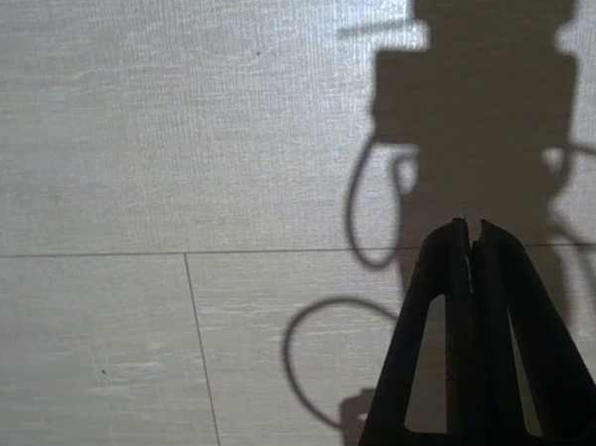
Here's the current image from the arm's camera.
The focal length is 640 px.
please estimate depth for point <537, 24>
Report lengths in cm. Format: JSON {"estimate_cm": 39.0}
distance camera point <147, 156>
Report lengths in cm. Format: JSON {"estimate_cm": 46.7}
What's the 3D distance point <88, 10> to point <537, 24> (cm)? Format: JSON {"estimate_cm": 28.4}
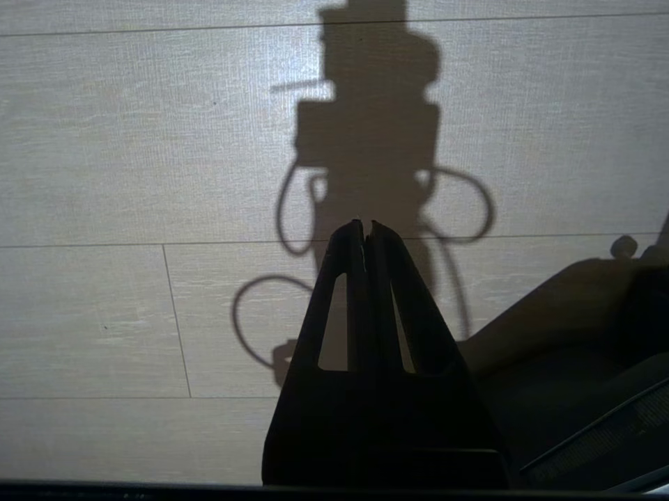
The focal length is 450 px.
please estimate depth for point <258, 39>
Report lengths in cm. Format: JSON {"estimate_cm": 39.0}
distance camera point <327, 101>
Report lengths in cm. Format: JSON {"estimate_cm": 40.9}
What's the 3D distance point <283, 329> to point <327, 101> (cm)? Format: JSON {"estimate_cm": 24.6}
